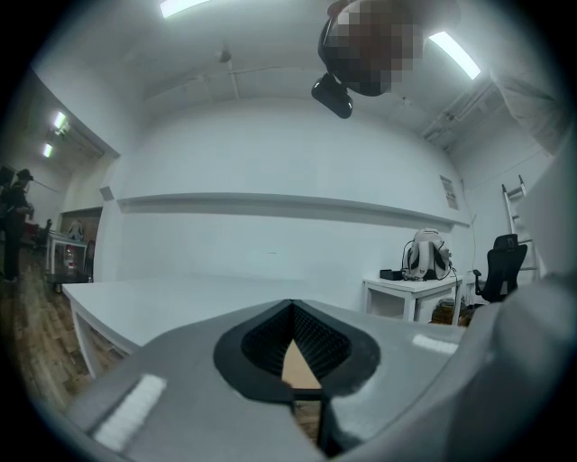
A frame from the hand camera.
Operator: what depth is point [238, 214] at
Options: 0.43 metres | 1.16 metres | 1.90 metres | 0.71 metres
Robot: 1.16 metres
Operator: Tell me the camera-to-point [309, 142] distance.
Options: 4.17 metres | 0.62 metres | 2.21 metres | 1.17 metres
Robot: 1.17 metres
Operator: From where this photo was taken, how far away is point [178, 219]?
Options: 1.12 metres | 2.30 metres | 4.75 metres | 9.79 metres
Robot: 1.12 metres
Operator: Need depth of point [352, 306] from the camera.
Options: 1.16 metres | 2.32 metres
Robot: 1.16 metres
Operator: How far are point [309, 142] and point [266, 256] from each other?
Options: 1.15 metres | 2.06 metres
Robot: 1.15 metres
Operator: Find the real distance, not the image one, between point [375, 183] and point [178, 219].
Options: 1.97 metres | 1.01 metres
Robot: 1.97 metres
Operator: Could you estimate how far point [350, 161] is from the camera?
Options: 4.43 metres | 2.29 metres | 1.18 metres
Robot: 1.18 metres
